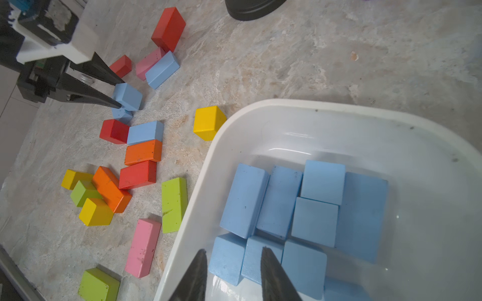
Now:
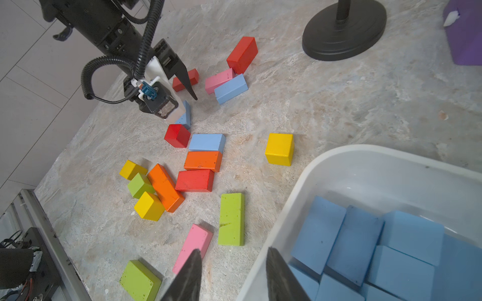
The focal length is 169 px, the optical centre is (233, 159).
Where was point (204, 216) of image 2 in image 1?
[152, 208]
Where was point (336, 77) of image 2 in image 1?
[260, 36]
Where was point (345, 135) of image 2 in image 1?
[271, 96]
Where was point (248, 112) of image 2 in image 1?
[182, 92]
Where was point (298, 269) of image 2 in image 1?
[226, 238]
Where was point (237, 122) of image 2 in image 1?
[173, 105]
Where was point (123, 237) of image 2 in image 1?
[79, 249]
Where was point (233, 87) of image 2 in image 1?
[163, 67]
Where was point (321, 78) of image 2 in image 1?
[247, 41]
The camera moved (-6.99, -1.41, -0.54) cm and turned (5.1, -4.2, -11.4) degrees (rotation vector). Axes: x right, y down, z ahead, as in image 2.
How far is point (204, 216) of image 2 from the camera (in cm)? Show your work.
Same point in image 1: (152, 208)
Lens distortion: small
With the camera's turn undone = (152, 208) rotated by (-5.1, 4.2, 11.4) degrees = (155, 207)
Disparity in x = 155 − 204 = -49 px
Pixels from centre = 155 − 233 = -78 px
Depth = (focal length × move right − pixels from centre × move ahead) ÷ disparity = (169 × (-6.99) − (-78) × (-0.54)) ÷ (-49) = (-1181.31 − 42.12) ÷ (-49) = -1223.43 ÷ (-49) = 25.0 cm
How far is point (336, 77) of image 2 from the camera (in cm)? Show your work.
Same point in image 1: (260, 36)
Lens distortion: small, but non-square pixels can throw off triangulation
Depth by eye ≈ 25.7 cm
